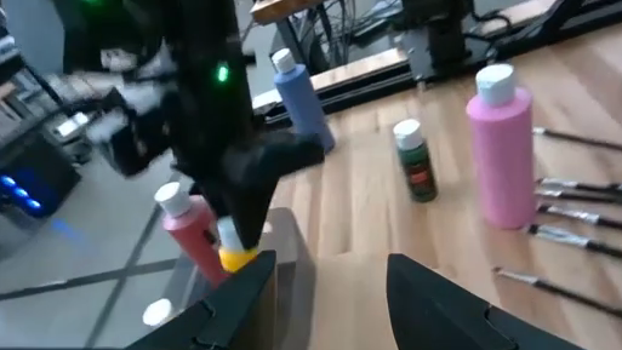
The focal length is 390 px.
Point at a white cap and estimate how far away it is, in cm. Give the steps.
Location: (496, 80)
Opposite edges: (493, 64), (500, 106)
Apparent span = sqrt((500 - 493)^2 + (106 - 64)^2) = 43 px
True span ≈ 3.4 cm
Distance from the camera = focal length * true span / apparent span = 390 * 3.4 / 43 = 30.8 cm
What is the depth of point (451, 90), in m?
0.61
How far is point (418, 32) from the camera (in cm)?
73.8
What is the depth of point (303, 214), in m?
0.54
